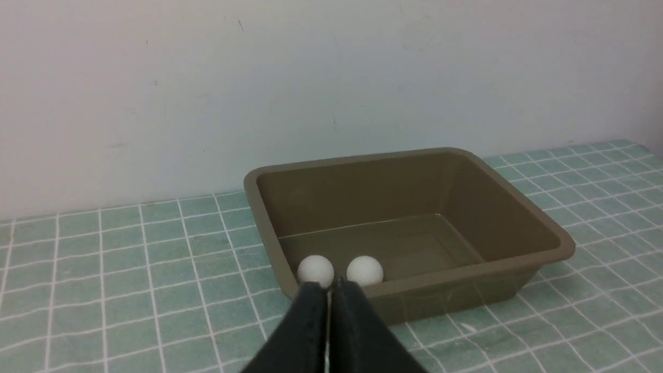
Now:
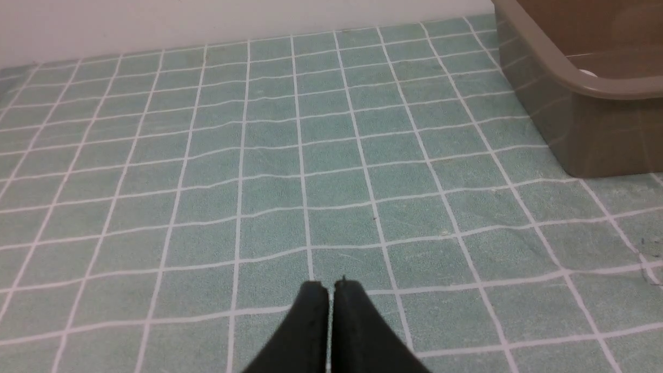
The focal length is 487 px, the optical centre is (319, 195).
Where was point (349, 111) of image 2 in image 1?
[149, 289]
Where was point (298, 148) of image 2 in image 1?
[102, 332]
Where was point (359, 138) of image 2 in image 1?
[157, 317]
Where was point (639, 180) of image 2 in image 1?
hidden
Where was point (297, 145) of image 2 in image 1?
[101, 328]
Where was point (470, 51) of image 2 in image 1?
[250, 225]
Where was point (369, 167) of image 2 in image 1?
[164, 346]
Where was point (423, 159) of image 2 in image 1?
[208, 333]
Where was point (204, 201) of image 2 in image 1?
out of view
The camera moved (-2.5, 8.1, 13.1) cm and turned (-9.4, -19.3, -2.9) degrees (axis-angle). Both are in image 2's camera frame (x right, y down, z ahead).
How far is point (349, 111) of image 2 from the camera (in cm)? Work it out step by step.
In image 1: (149, 289)
Lens distortion: small
With the camera's turn undone = (149, 289) rotated by (9.4, 19.3, 2.9) degrees = (319, 200)
Disparity in y = 200 - 111 = 89 px
Pixels from centre = 200 - 195 = 5 px
Depth = (focal length * move down - pixels from centre * move ahead) / disparity = (487 * 8.1 - 5 * 13.1) / 89 = (3944.7 - 65.5) / 89 = 3879.2 / 89 = 43.6 cm
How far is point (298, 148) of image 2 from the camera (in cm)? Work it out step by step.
In image 1: (102, 332)
Lens distortion: small
With the camera's turn undone = (102, 332) rotated by (9.4, 19.3, 2.9) degrees = (279, 235)
Disparity in y = 235 - 148 = 87 px
Pixels from centre = 235 - 195 = 40 px
Depth = (focal length * move down - pixels from centre * move ahead) / disparity = (487 * 8.1 - 40 * 13.1) / 87 = (3944.7 - 524) / 87 = 3420.7 / 87 = 39.3 cm
